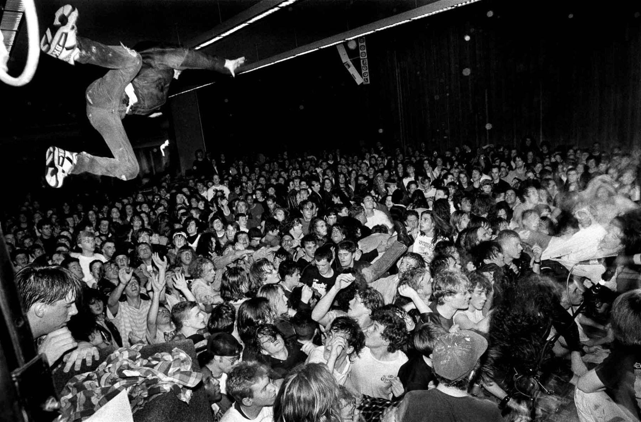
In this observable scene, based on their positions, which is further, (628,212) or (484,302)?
(628,212)

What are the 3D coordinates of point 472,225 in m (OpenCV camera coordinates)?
(1.48, 0.14, 4.27)

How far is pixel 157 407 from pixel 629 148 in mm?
11954

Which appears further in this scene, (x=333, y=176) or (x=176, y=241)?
(x=333, y=176)

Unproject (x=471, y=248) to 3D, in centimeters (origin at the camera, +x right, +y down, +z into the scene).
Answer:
(138, 34, 400)

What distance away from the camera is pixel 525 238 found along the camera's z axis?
4324 mm

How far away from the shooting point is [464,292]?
2971 mm

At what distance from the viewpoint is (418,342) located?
2422mm

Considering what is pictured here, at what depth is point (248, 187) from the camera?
9812mm

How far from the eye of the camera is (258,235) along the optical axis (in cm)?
563

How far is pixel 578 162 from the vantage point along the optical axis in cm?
753

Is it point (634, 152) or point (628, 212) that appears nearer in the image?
point (628, 212)

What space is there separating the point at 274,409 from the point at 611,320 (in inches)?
69.4

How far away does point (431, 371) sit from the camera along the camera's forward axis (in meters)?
2.45

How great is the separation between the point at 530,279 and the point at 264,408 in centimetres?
232

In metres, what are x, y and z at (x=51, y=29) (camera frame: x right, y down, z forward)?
(-1.32, -0.89, 2.14)

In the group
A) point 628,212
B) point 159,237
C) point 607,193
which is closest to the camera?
point 628,212

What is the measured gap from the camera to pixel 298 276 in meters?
3.76

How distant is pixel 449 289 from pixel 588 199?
2.84 m

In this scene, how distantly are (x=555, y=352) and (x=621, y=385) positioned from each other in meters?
1.31

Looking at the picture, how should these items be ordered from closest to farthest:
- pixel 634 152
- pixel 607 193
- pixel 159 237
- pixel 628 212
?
pixel 628 212 → pixel 607 193 → pixel 159 237 → pixel 634 152

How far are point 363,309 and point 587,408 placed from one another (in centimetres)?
139

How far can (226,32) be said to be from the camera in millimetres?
7051
